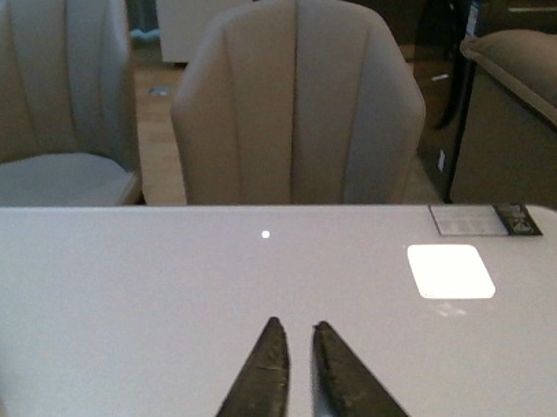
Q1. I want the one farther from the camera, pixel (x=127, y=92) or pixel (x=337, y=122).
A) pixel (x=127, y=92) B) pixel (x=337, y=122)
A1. A

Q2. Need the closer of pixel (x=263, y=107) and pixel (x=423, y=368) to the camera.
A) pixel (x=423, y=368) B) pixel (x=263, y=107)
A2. A

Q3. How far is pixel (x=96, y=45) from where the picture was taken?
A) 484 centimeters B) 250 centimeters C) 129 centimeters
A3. C

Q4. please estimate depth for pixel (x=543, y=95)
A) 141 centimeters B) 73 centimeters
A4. A

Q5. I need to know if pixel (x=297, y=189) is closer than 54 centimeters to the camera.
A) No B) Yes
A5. A

